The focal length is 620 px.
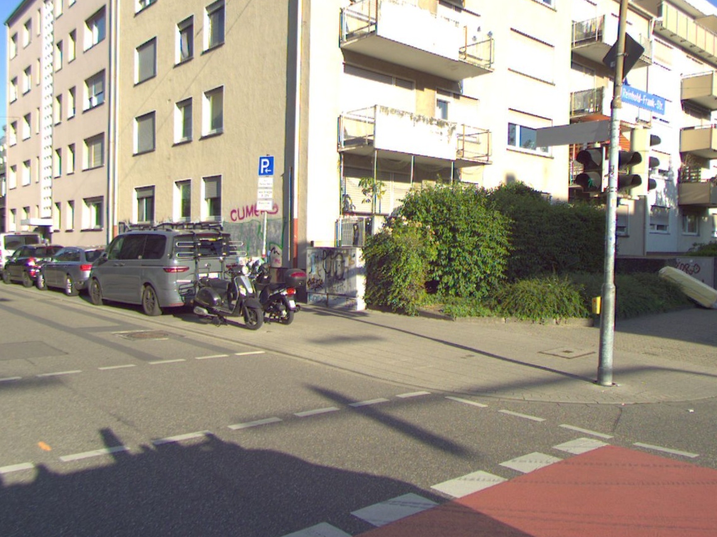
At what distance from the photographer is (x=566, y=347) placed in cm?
985

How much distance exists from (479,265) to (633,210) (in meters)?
18.6

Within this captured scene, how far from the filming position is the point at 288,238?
55.7ft

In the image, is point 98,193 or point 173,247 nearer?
point 173,247

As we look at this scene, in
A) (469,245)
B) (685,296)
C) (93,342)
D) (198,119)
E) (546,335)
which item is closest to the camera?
(93,342)

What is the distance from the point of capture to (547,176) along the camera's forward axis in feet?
78.1

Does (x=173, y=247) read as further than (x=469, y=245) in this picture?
No

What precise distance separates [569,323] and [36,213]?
108 feet

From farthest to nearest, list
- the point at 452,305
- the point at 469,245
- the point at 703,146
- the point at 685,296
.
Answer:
the point at 703,146
the point at 685,296
the point at 469,245
the point at 452,305

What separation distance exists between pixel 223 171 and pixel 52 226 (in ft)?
59.5

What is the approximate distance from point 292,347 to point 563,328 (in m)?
5.42

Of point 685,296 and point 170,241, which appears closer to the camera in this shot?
point 170,241

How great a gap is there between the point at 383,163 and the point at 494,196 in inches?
167

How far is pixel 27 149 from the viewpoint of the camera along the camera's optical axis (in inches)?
1449

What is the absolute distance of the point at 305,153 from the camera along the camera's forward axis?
16.3 m

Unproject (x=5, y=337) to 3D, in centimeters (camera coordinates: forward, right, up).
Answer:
(982, -565, -107)

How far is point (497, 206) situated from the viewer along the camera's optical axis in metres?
14.9

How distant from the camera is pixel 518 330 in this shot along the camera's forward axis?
11.4m

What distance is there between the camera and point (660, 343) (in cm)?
1033

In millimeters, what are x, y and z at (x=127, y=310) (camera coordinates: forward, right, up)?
(14490, -5440, -942)

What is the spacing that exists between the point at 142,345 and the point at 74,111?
2481 cm

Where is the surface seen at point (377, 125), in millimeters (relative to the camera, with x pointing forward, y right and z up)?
(15708, 481, 3492)

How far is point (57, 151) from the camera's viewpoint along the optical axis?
32.9 meters
